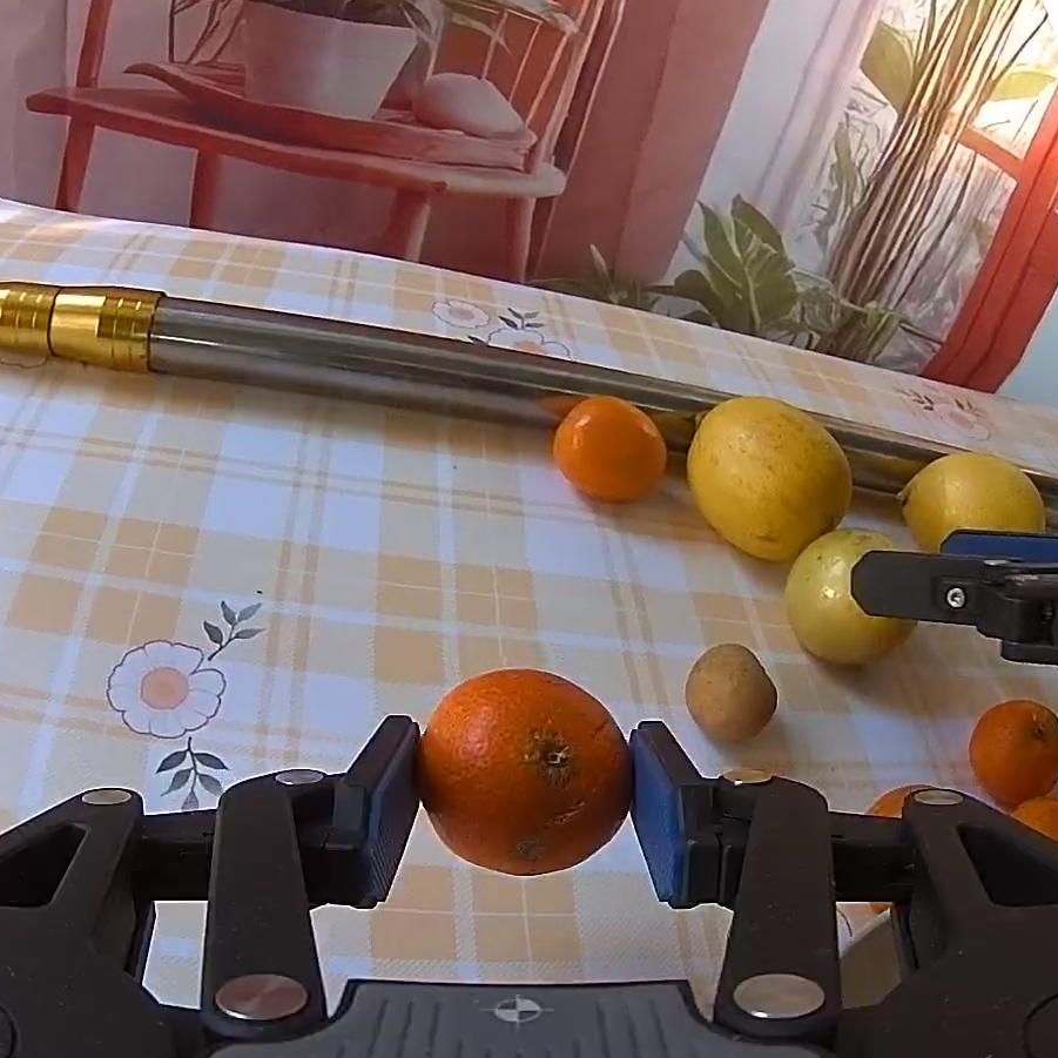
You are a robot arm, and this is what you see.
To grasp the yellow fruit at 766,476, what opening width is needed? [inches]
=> 2.3 in
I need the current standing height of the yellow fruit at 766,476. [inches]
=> 2.0 in
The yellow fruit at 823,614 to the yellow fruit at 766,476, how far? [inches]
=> 2.0 in
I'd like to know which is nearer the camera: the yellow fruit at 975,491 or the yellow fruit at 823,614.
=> The yellow fruit at 823,614
